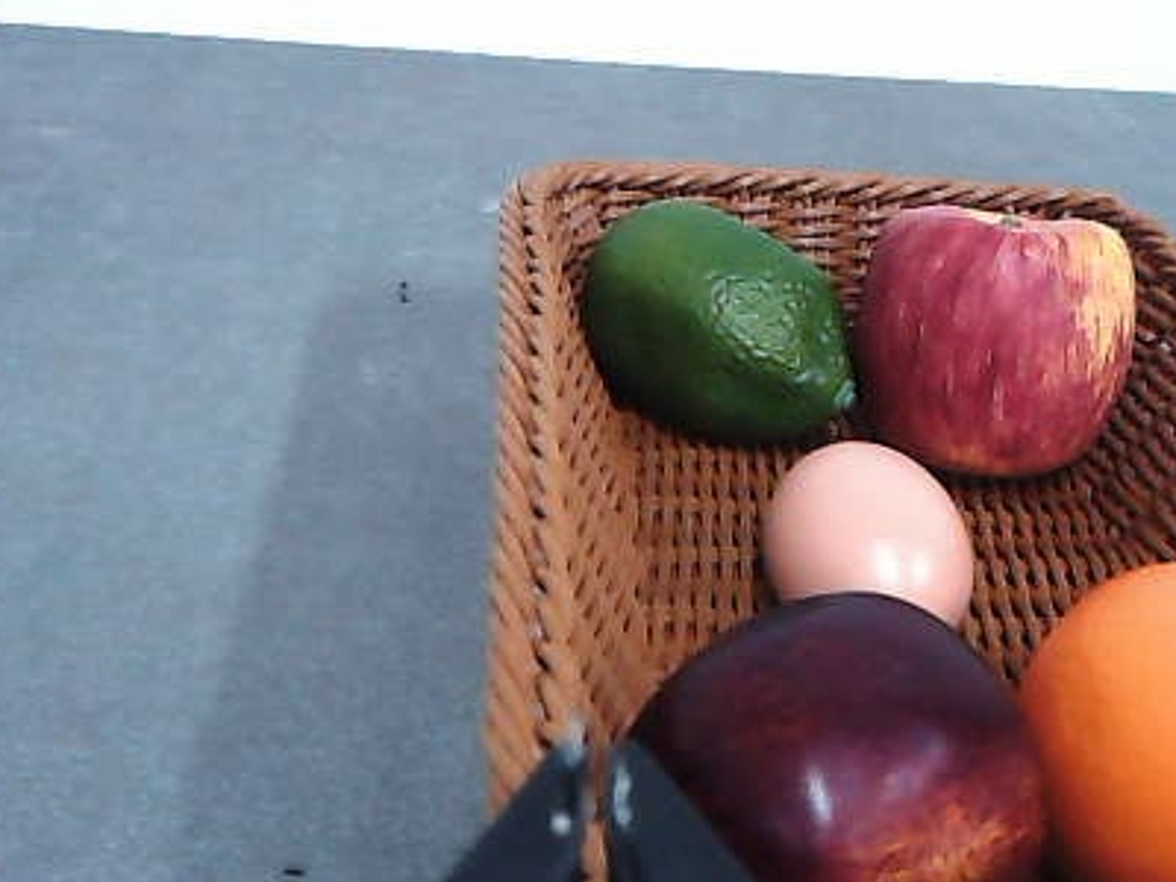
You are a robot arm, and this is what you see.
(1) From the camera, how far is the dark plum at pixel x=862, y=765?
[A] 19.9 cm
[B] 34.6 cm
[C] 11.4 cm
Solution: A
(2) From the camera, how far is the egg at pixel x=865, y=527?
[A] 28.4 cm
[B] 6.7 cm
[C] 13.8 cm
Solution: A
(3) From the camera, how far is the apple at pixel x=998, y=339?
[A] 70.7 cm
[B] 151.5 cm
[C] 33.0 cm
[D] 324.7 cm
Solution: C
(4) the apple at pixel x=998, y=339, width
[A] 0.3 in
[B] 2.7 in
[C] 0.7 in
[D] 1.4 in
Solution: B
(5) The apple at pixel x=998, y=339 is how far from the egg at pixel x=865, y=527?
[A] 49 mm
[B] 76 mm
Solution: B
